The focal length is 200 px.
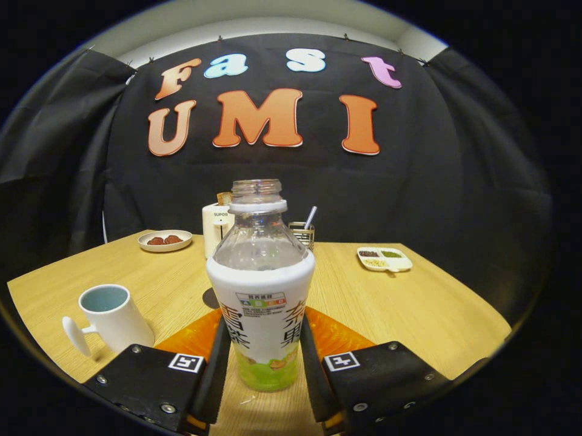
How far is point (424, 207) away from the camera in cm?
69.0

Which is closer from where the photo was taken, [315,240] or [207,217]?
[207,217]

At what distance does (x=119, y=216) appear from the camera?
0.763 meters

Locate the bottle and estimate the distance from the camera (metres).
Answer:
(260, 290), 0.080 metres

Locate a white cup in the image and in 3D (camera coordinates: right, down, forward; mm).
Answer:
[111, 318], at (-169, 112, 106)

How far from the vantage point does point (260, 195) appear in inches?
3.70

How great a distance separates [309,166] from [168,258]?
22.02 inches

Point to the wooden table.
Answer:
(418, 315)

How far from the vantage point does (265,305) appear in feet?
0.276

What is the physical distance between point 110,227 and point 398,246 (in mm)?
1409

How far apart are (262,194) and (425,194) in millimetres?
827

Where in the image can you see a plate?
(165, 240)

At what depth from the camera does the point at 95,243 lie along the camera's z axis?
682 mm

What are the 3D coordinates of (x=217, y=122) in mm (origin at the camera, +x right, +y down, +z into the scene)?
(-281, -447, 676)

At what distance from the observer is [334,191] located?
0.696m

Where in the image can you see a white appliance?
(215,227)

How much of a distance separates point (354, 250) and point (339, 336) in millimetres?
501

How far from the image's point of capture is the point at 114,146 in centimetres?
71.1

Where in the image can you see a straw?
[310,217]

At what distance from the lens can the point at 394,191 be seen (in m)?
0.687

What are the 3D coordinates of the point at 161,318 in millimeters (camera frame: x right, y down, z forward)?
(-174, 161, 197)

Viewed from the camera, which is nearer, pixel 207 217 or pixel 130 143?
pixel 207 217
